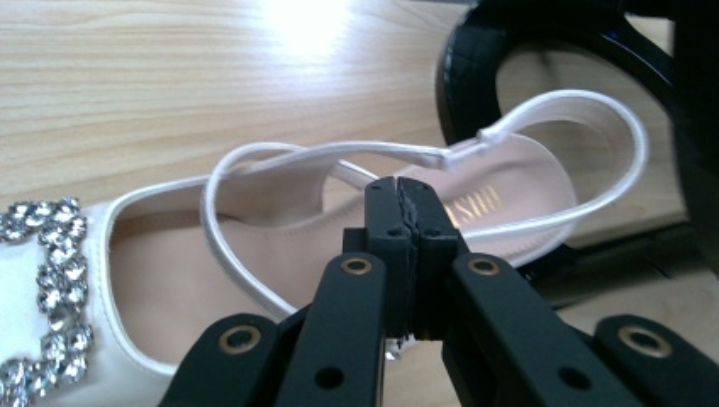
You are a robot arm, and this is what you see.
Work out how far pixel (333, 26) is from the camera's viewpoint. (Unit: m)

0.240m

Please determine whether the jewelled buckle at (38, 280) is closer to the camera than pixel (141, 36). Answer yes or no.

yes

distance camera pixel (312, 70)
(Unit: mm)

220mm

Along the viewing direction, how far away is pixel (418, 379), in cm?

16.5cm

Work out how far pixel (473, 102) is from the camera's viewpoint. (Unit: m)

0.232m

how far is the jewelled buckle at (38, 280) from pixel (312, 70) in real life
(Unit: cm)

16.6cm

